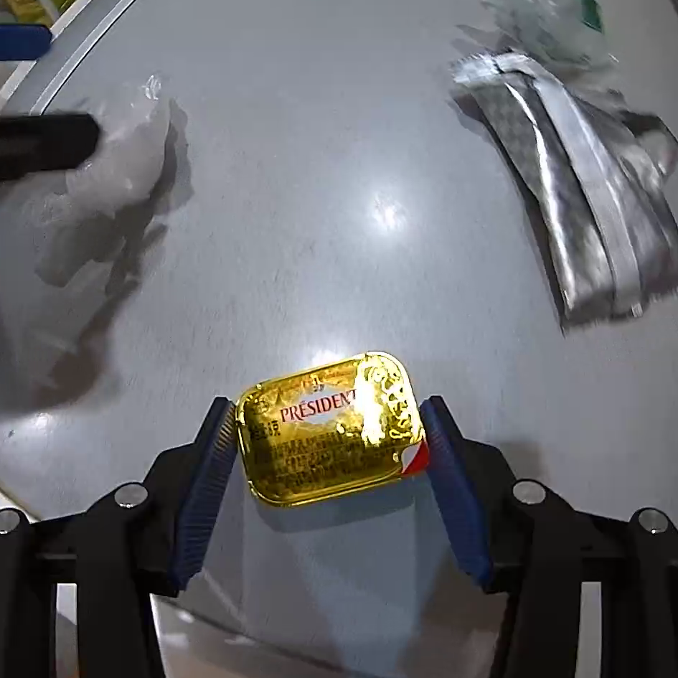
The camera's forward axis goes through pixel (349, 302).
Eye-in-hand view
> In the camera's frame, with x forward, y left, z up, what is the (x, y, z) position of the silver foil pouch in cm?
[13.0, -8.9, 4.0]
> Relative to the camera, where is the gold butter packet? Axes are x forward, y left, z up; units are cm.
[11.1, 0.0, -3.2]
